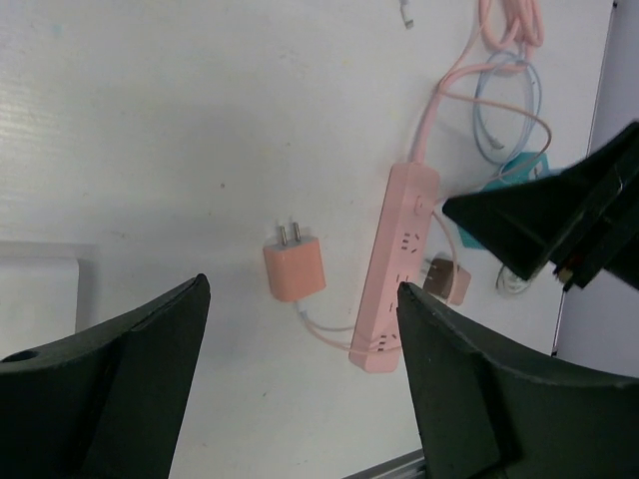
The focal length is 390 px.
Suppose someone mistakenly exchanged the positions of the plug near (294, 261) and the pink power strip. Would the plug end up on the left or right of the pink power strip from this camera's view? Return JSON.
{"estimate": "right"}
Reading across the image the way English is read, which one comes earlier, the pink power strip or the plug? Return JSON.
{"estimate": "the plug"}
